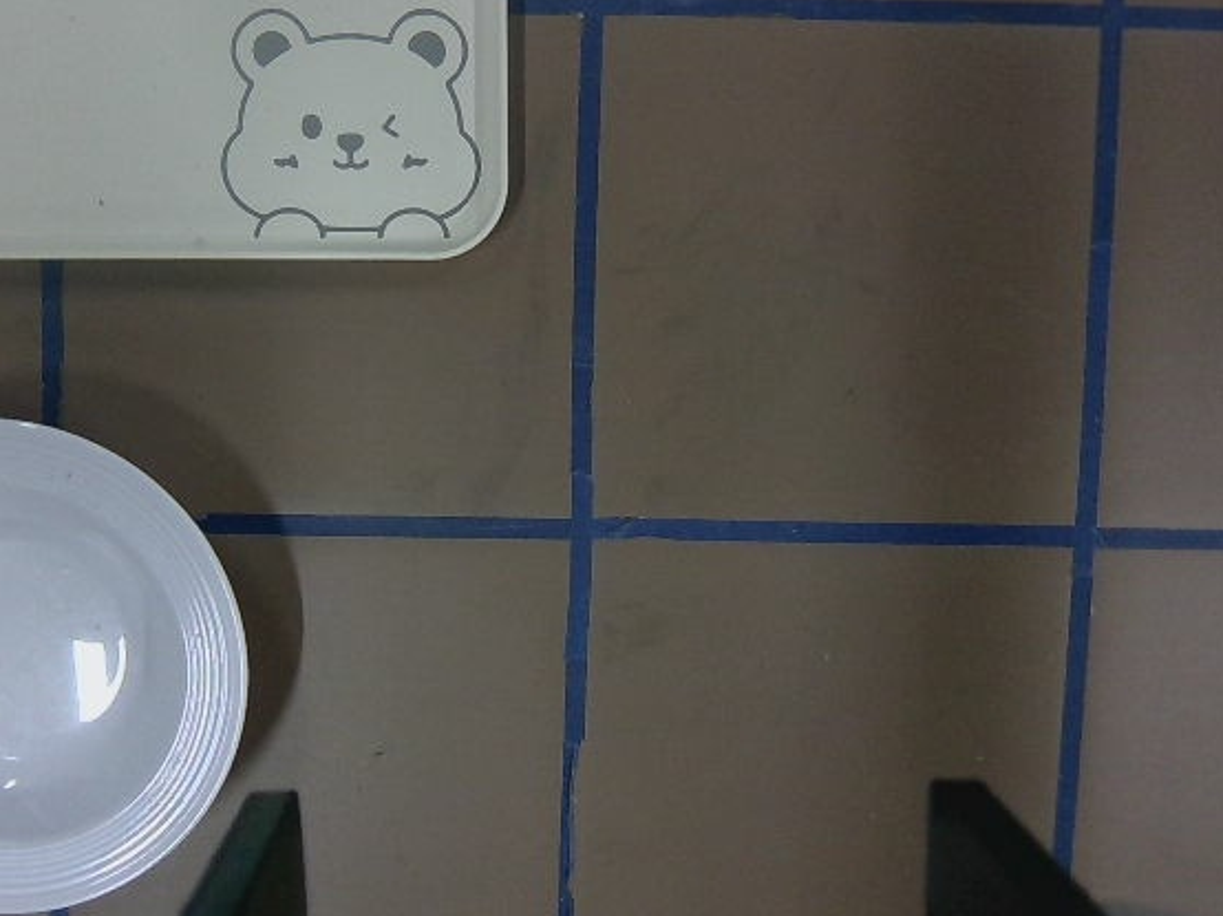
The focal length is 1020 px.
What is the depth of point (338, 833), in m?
0.488
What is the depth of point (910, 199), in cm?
46.7
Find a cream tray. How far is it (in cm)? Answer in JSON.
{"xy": [87, 87], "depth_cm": 45.6}
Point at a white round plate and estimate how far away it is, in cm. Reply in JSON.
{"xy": [7, 658], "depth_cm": 47.3}
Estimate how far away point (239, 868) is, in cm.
12.3
